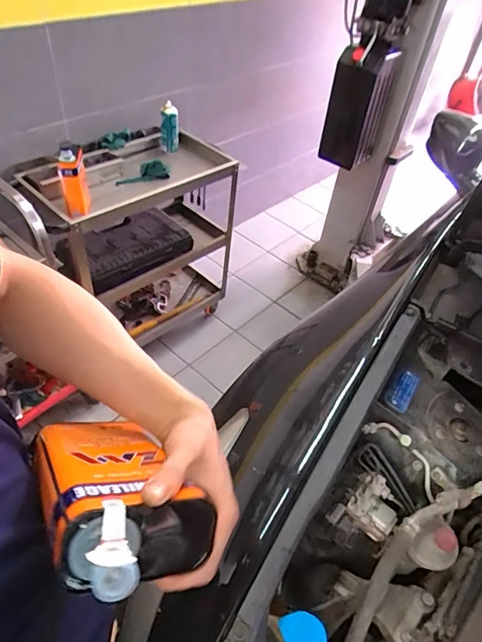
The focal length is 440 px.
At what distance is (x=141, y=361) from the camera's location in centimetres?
45.4

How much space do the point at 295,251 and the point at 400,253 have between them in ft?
4.791

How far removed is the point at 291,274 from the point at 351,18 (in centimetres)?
126.4

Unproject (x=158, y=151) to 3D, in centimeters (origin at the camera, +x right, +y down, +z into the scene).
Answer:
(-32.4, -66.7, 172.4)

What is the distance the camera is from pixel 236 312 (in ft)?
7.370

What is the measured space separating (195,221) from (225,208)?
180mm

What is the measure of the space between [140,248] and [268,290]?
95.7cm

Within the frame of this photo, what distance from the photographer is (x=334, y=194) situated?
91.15 inches

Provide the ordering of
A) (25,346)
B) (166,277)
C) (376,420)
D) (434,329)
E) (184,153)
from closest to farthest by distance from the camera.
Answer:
(25,346) < (376,420) < (434,329) < (184,153) < (166,277)

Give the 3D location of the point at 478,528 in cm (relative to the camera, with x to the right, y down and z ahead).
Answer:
(47.2, 41.2, 87.1)

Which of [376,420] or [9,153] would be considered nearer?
[376,420]

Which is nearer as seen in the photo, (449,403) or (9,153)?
(449,403)

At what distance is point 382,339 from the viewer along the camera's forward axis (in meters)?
0.847

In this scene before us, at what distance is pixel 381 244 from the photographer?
2.373m

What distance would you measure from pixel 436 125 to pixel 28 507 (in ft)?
4.936

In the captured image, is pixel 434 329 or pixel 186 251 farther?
pixel 186 251

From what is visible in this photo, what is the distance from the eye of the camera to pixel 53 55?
1.420 metres

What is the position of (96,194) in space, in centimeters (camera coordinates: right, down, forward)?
(-50.9, -44.6, 154.9)

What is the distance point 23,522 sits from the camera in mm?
336

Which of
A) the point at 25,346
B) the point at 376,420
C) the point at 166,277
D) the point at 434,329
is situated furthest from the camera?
the point at 166,277

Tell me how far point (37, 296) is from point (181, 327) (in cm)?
179.4

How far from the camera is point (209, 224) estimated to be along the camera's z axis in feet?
6.379

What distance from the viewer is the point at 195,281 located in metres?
2.224
